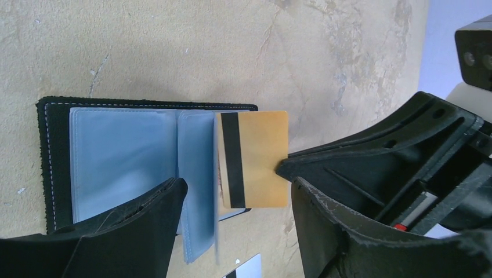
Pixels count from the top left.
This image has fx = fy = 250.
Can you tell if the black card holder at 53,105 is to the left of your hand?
yep
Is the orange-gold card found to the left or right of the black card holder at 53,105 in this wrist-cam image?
right
